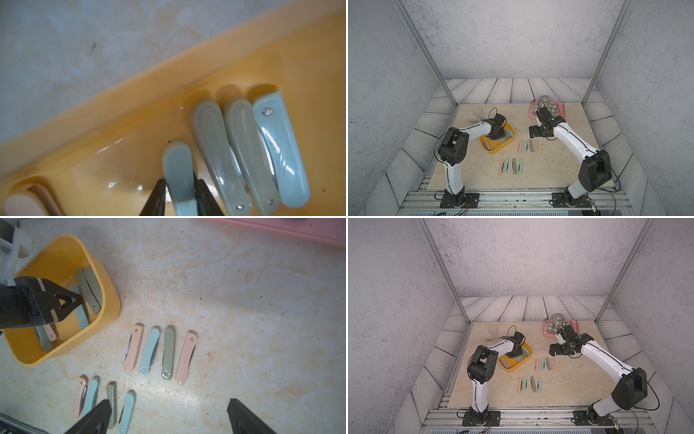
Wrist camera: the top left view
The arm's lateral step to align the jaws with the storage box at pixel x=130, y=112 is 3.1 centimeters to the left.
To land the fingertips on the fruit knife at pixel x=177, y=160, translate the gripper 0.1 centimeters to the right, 2.4 centimeters up and 0.3 centimeters back.
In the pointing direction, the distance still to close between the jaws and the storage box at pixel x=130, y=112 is 1.3 centimeters.
